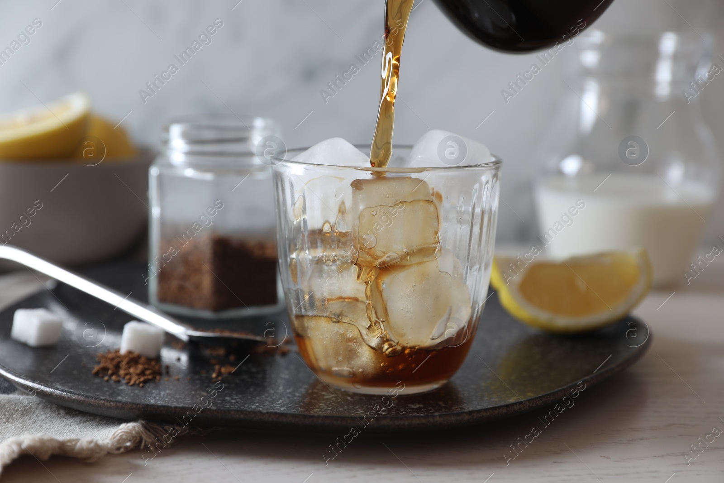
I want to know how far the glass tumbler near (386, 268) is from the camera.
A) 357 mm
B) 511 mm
A)
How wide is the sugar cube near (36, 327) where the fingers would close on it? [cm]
1.5 cm.
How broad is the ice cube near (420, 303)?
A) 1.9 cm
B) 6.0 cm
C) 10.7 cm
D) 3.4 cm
D)
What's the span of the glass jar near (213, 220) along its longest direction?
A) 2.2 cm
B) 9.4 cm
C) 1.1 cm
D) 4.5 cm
B)
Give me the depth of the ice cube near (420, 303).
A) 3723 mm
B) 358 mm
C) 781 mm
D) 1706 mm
B)
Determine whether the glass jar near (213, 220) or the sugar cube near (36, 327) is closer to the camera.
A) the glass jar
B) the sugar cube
B)
